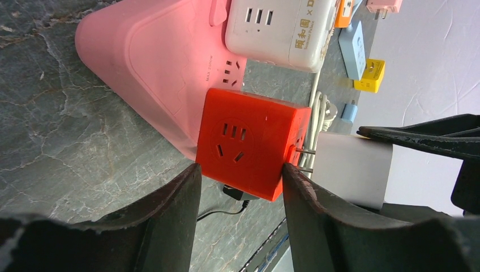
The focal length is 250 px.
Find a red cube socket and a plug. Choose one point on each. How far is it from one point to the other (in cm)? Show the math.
Red cube socket: pixel (249, 141), depth ~ 14.6 cm
Plug: pixel (351, 170), depth ~ 14.4 cm
Difference in the image plane ~ 6.2 cm
Depth difference = 14.6 - 14.4 = 0.2 cm
Straight-line distance = sqrt(difference in the image plane**2 + depth difference**2) = sqrt(6.2**2 + 0.2**2) = 6.2 cm
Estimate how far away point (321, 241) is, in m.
0.073
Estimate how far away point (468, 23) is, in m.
0.591
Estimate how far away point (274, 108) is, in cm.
13.9
